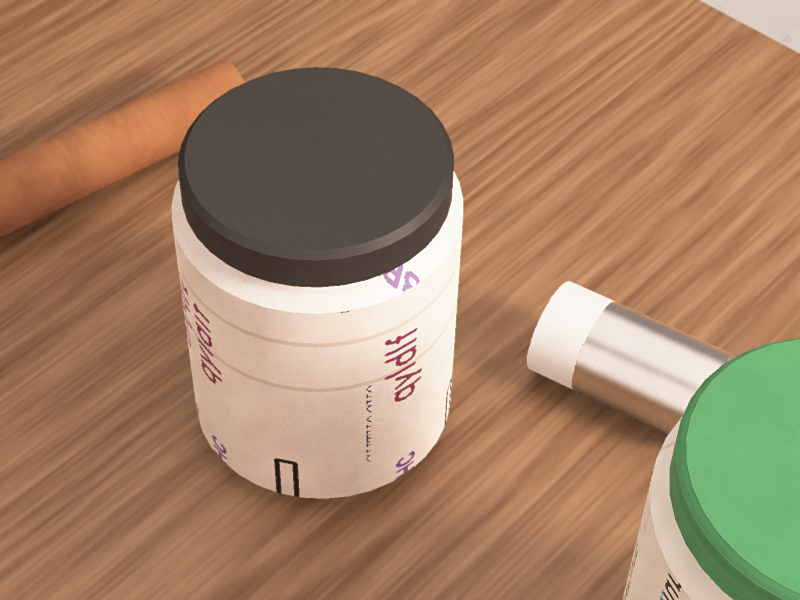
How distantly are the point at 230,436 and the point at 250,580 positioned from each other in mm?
45

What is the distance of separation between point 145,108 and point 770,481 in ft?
1.052

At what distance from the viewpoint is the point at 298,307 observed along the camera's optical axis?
441 millimetres

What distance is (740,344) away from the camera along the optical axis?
1.845 ft

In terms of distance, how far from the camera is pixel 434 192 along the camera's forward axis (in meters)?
0.444

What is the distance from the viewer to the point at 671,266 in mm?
586

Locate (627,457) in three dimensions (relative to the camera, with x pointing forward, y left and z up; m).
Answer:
(0.529, -0.076, -0.052)

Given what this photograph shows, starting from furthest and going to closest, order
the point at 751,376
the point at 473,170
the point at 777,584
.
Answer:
the point at 473,170 → the point at 751,376 → the point at 777,584

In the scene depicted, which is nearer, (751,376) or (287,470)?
(751,376)

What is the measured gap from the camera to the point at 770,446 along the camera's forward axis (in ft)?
1.200

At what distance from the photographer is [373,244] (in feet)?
1.418

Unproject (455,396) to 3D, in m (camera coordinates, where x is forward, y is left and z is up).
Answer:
(0.545, -0.019, -0.033)

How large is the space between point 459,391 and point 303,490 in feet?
0.233

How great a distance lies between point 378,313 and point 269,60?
239mm

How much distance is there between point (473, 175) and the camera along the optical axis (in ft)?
2.020

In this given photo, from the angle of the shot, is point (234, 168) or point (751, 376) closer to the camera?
point (751, 376)

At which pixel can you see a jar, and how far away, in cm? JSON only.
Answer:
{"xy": [319, 278], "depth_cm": 43.5}

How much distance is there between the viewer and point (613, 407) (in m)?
0.531
